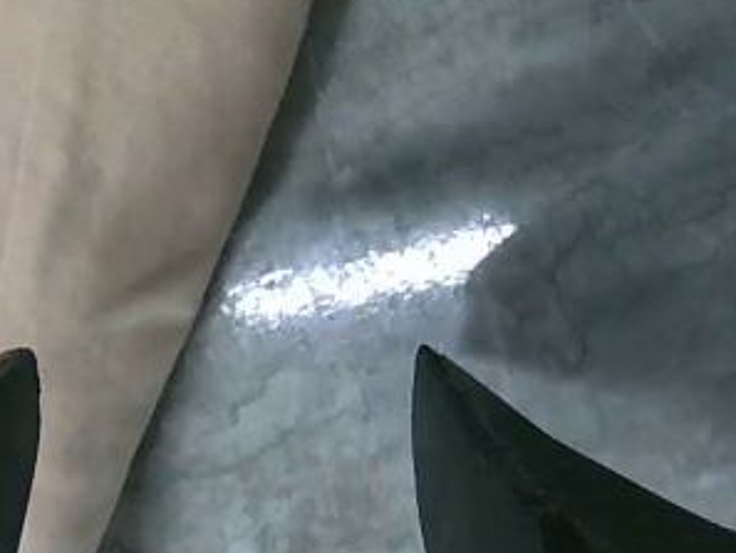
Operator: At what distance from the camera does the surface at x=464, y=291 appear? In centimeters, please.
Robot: 15 centimeters
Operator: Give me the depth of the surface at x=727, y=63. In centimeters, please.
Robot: 13 centimeters
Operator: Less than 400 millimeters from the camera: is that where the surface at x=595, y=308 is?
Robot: yes
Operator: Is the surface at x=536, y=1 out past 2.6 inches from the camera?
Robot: yes
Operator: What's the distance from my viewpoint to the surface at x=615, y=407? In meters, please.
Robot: 0.15 meters
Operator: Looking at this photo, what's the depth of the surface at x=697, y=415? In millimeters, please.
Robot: 149 millimeters
